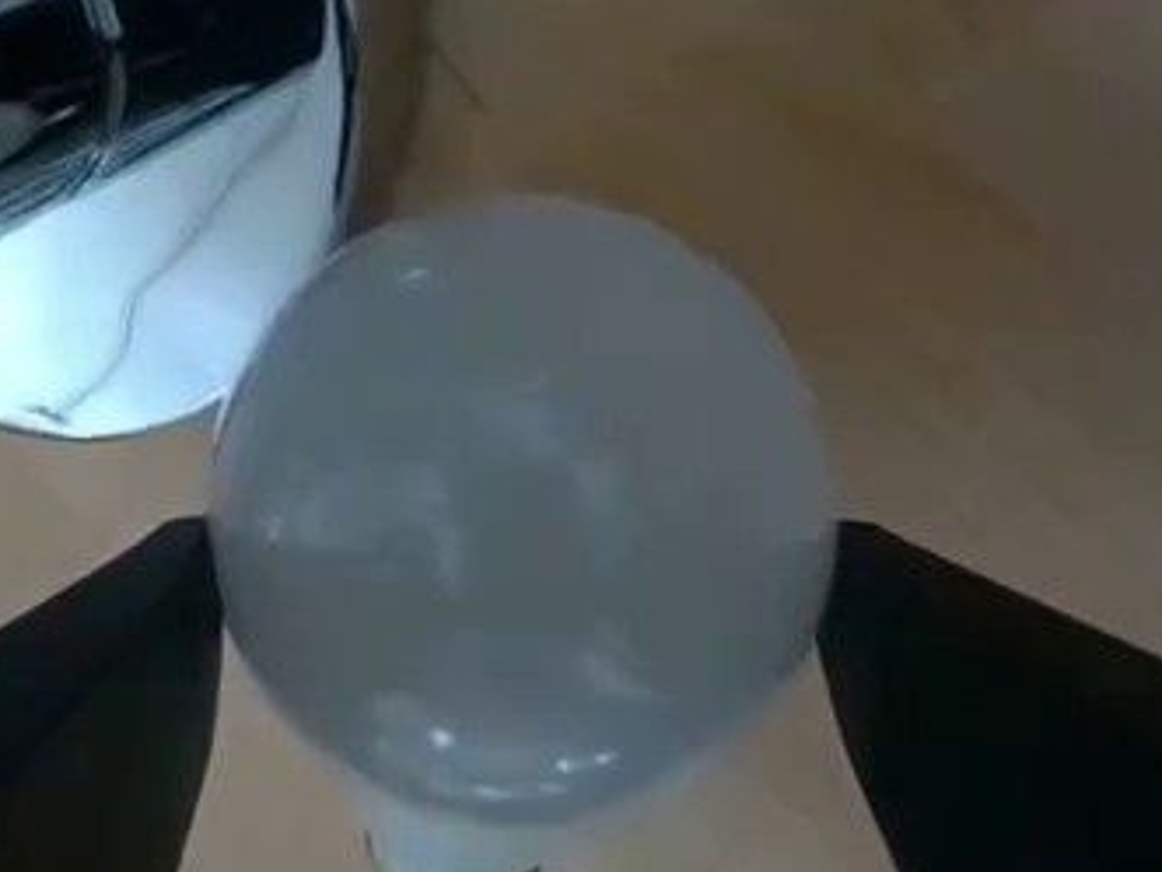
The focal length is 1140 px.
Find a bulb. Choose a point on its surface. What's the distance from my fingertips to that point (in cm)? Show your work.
Where the fingertips would meet: pixel (541, 576), depth: about 11.0 cm
Bulb: pixel (523, 488), depth: about 8.7 cm
Forward = object depth - fingertip depth = 8.7 - 11.0 = -2.3 cm
Right of the fingertips: about -0.3 cm
Down from the fingertips: about -1.1 cm
Distance = sqrt(forward^2 + right^2 + down^2) = sqrt((-2.3)^2 + (-0.3)^2 + (-1.1)^2) = 2.6 cm
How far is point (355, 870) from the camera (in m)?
0.174
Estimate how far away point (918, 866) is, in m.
0.092
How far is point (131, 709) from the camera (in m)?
0.075
